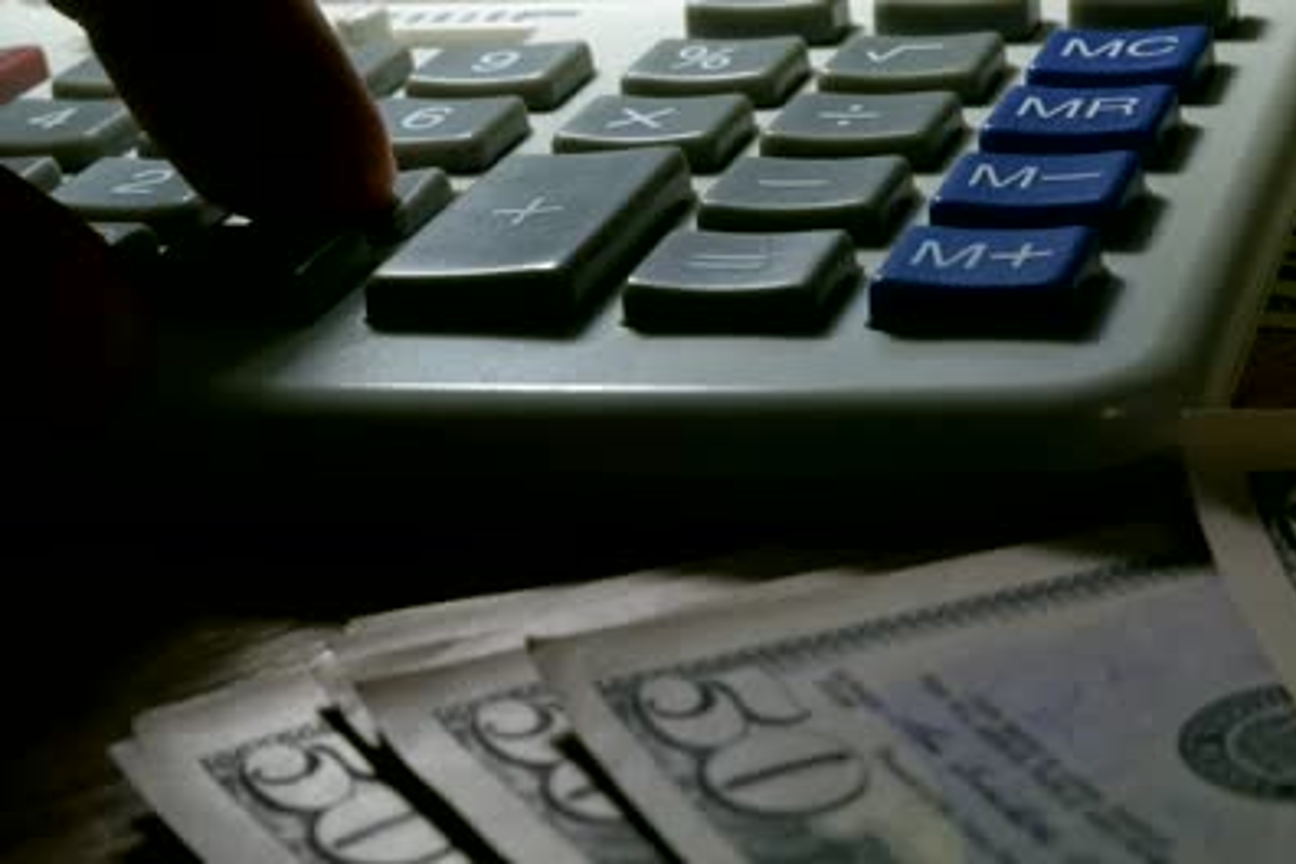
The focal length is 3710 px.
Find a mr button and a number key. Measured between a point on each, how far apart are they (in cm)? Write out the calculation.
Mr button: pixel (1081, 119), depth ≈ 26.4 cm
Number key: pixel (505, 73), depth ≈ 28.9 cm
Difference in the image plane ≈ 4.3 cm
Depth difference = 28.9 − 26.4 = 2.5 cm
Distance = √(difference in the image plane² + depth difference²) = √(4.3² + 2.5²) = 5.0 cm
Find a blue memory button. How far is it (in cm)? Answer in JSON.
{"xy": [983, 279], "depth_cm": 23.7}
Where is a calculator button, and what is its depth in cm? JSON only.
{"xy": [531, 243], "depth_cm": 24.8}
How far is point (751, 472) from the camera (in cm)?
23.3
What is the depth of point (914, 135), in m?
0.263
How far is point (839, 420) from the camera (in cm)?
22.9
